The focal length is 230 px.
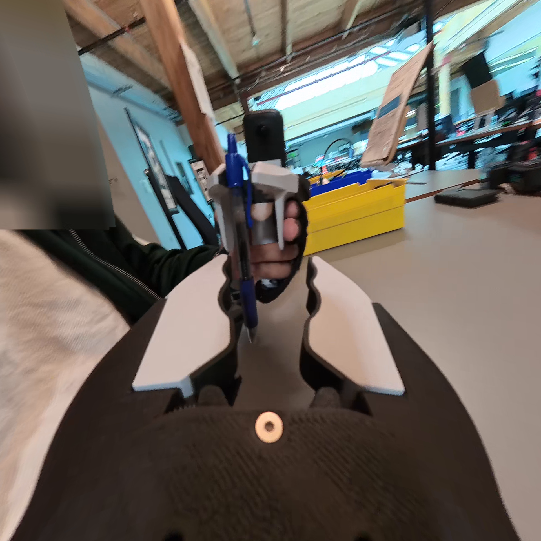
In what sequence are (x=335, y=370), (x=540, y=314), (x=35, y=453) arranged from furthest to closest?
(x=540, y=314) → (x=35, y=453) → (x=335, y=370)

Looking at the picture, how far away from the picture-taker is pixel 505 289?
0.828ft

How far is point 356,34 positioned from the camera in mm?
4644

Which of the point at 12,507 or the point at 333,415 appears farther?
the point at 12,507

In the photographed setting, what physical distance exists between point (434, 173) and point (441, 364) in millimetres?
1057

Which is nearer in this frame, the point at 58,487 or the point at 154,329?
the point at 58,487

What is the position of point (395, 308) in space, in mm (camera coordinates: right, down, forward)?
(154, 47, 278)

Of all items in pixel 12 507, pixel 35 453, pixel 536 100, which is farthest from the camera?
pixel 536 100

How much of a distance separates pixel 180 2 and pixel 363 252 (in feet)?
13.163

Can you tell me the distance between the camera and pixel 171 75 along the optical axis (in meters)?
1.561

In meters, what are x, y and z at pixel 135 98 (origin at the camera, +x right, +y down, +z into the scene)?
(-2.361, -3.014, 3.984)

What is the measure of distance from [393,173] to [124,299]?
4.482 feet

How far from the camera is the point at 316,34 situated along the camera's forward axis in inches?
181.89

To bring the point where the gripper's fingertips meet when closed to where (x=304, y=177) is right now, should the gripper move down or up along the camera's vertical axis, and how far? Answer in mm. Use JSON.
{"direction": "up", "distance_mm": 69}

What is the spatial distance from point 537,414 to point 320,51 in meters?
6.707

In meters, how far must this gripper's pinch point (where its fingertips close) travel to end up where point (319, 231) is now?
0.385

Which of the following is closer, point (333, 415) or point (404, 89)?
point (333, 415)

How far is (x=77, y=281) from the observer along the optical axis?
0.274 m

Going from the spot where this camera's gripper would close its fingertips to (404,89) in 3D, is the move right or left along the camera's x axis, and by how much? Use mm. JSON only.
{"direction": "right", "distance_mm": 594}

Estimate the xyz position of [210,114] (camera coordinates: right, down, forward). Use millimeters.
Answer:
(-471, -1228, 1784)

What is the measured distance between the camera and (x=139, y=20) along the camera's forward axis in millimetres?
2708

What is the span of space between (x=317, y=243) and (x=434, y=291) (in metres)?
0.272

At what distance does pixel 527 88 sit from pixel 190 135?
19.793 ft

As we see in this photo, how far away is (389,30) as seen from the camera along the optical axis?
4.624 meters

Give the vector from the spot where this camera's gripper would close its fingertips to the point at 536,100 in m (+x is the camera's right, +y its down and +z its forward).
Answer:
(1.718, -1.092, 1.321)

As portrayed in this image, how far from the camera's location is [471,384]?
175mm

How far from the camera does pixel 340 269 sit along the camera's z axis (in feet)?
1.373
